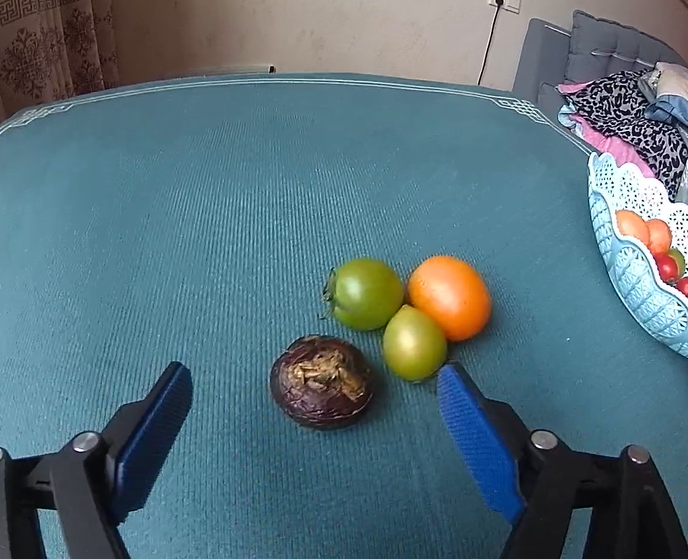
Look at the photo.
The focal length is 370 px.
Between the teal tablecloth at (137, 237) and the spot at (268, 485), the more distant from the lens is the teal tablecloth at (137, 237).
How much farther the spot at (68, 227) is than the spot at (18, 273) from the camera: 30 millimeters.
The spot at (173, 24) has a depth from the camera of 957 millimeters.
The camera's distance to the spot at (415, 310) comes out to 159 millimeters.
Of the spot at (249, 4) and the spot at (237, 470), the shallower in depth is the spot at (237, 470).
